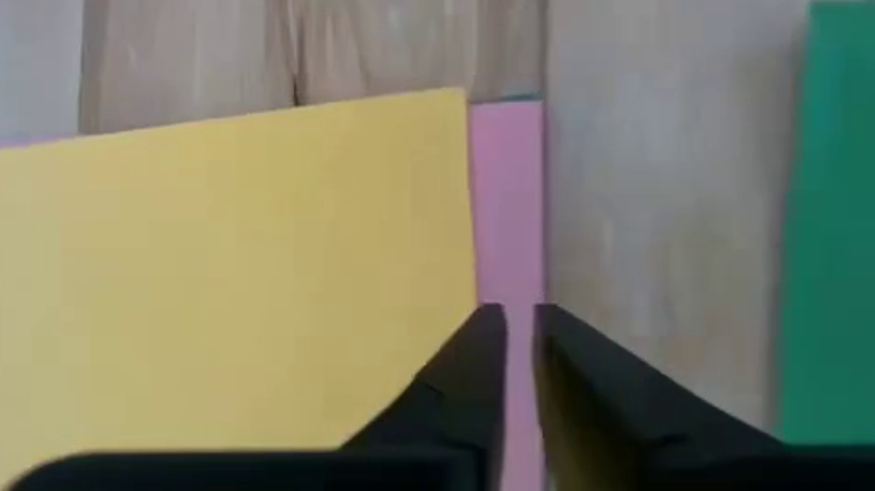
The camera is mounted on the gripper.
> Find: distance between gripper tips and the thin pink strip located at (506, 227). Give it in cm. Roughly is fine.
Looks like 4 cm.
